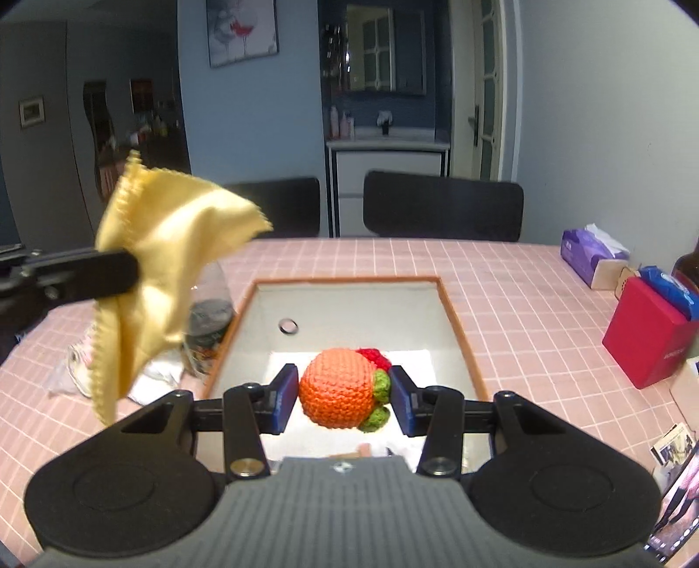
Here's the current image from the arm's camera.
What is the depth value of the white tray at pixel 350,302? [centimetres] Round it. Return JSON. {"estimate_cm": 37}
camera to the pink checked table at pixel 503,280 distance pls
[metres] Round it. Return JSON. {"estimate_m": 0.55}
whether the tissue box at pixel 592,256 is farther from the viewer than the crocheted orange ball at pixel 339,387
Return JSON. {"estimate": true}
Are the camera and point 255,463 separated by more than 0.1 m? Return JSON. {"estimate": false}
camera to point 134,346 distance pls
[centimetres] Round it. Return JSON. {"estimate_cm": 11}
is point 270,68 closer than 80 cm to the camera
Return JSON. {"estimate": false}
